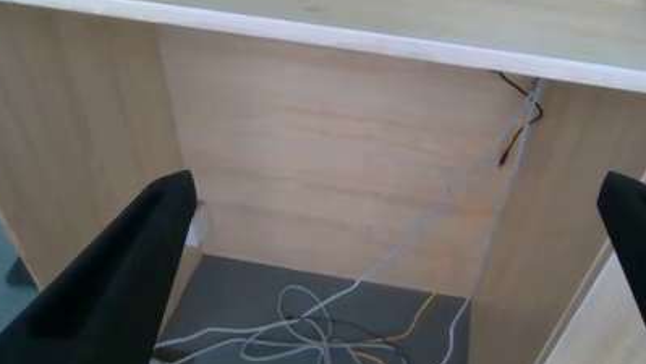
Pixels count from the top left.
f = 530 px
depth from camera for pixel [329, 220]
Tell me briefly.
Looks like 123.0 cm.
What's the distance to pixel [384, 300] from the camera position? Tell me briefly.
It's about 129.0 cm away.
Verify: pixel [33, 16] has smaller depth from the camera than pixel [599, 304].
no
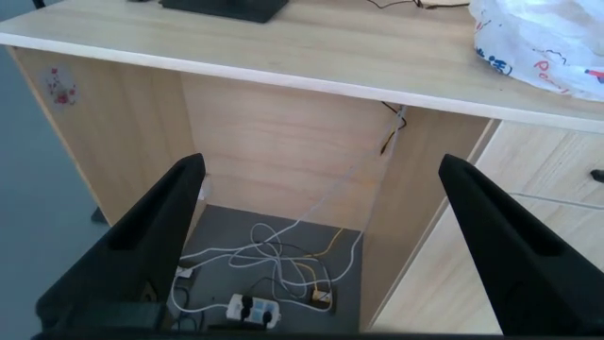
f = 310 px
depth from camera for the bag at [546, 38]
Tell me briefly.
Looks like 41.6 cm.
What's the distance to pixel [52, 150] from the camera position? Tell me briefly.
It's about 157.6 cm away.
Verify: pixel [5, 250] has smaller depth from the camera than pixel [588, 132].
no
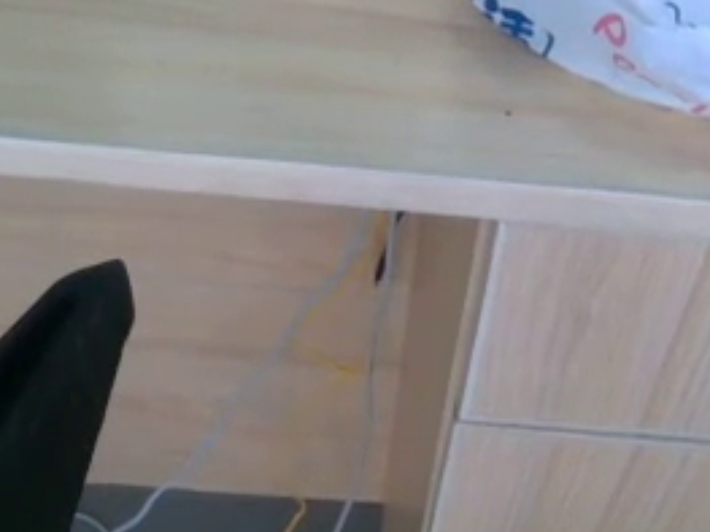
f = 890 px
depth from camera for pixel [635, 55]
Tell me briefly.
Looks like 35.9 cm.
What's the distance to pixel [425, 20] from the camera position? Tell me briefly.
It's about 44.6 cm away.
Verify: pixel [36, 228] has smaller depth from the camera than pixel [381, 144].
no
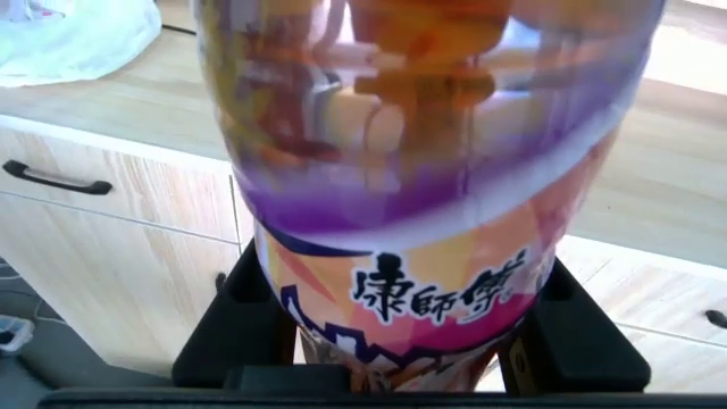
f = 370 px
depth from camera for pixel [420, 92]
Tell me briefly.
Looks like 4.8 cm.
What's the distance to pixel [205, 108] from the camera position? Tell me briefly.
It's about 47.0 cm away.
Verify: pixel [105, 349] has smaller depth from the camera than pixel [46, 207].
no
